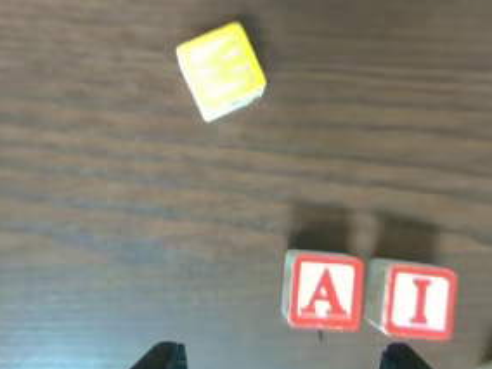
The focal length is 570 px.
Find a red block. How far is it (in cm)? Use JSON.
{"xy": [326, 276], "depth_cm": 23.7}
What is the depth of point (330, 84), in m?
0.273
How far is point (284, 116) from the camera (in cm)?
27.0
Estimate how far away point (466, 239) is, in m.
0.276
